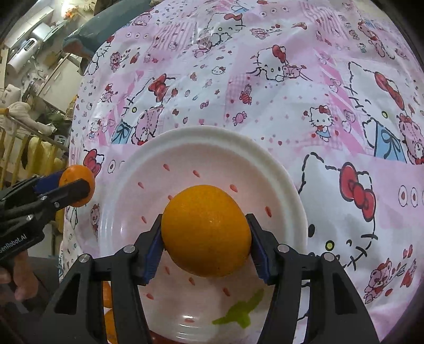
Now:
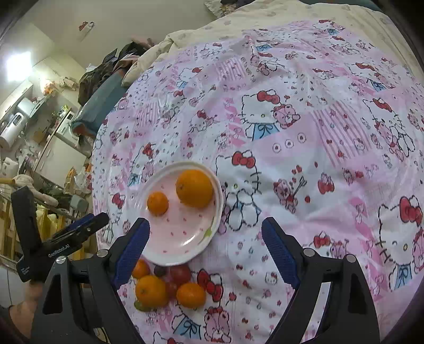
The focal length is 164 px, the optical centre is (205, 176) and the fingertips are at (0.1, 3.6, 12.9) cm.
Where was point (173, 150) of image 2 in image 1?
[207, 98]
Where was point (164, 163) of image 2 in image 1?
[181, 119]
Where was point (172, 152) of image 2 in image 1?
[205, 102]
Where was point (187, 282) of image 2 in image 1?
out of view
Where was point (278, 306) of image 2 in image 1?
out of view
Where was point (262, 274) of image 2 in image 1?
out of view
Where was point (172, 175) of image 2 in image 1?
[190, 151]
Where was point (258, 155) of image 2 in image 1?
[379, 195]
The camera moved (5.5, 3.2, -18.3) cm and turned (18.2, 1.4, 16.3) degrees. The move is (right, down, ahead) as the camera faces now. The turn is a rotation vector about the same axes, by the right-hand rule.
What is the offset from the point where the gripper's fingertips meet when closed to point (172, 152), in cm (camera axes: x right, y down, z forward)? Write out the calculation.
Same point in image 1: (205, 102)
Lens distortion: small
With the camera's turn undone = (205, 102) rotated by (-18.2, -1.4, -16.3) degrees = (189, 161)
Disparity in x = 189 - 172 = 17 px
Pixels from centre = 189 - 205 = -16 px
Depth = (focal length * move right - pixels from centre * move ahead) / disparity = (164 * 5.5 - (-16) * (-18.3)) / 17 = (902 - 292.8) / 17 = 609.2 / 17 = 35.8 cm
Right of the camera = (x - centre x) * depth / focal length = (172 - 205) * 35.8 / 164 = -7.2 cm
Down from the camera = (y - centre y) * depth / focal length = (152 - 176) * 35.8 / 164 = -5.2 cm
Offset = (right, down, depth) - fingertips = (-7.2, -5.2, 35.8) - (0.1, 3.6, 12.9) = (-7.3, -8.8, 22.9) cm
Between the fingers? no
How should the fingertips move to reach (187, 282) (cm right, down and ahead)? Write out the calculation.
Same point in image 1: out of view, so can't triangulate
Depth by eye: about 21.5 cm
Right of the camera: about -2.8 cm
Down from the camera: about 16.5 cm
Offset = (right, down, depth) - fingertips = (-2.8, 16.5, 21.5) - (0.1, 3.6, 12.9) = (-2.9, 12.9, 8.6) cm
Between the fingers? no
